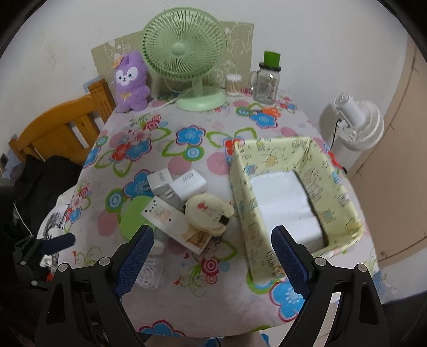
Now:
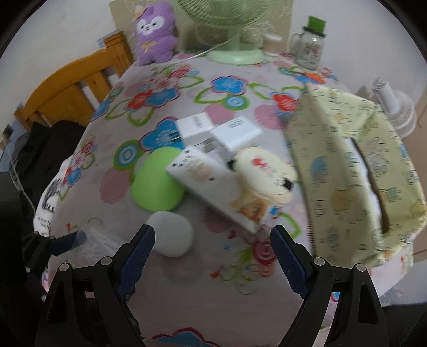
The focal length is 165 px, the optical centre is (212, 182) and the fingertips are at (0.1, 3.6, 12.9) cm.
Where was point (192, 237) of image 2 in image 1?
[160, 258]
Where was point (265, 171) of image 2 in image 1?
[206, 212]
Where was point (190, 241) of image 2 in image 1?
[159, 261]
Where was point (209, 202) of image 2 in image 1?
[168, 235]
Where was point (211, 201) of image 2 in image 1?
[169, 234]
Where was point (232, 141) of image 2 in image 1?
[184, 191]
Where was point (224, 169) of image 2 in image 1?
[178, 212]
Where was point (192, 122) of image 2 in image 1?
[157, 177]
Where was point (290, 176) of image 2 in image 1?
[228, 213]
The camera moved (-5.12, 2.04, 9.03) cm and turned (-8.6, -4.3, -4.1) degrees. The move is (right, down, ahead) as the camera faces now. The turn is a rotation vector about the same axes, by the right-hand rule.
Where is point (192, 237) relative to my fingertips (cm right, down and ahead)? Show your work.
Match in image 1: (160, 258)
Lens distortion: too large to triangulate
Depth by eye ≈ 16.2 cm
Right of the camera ≈ -2.0 cm
Down from the camera ≈ 5.6 cm
Offset = (right, down, depth) − fingertips = (-2.0, 5.6, 16.2) − (0.1, 3.6, 12.9) = (-2.1, 2.0, 3.3) cm
Would the fingertips close on that exact spot? no
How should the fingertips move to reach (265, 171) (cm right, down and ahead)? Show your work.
Match in image 1: (206, 212)
Lens distortion: small
Corrected for the turn = (206, 212) rotated by (8.6, 4.3, 4.1) degrees = (217, 187)
Shift in x = 217 − 265 = -48 px
Pixels from centre = 217 − 212 = 5 px
Depth = (focal length × move right − pixels from centre × move ahead) / shift = (165 × (-5.12) − 5 × 9.03) / (-48) = (-844.8 − 45.15) / (-48) = -889.95 / (-48) = 18.5 cm
Right of the camera ≈ 6.2 cm
Down from the camera ≈ -1.3 cm
Offset = (right, down, depth) − fingertips = (6.2, -1.3, 18.5) − (0.1, 3.6, 12.9) = (6.1, -4.9, 5.6) cm
Would the fingertips close on that exact spot? no
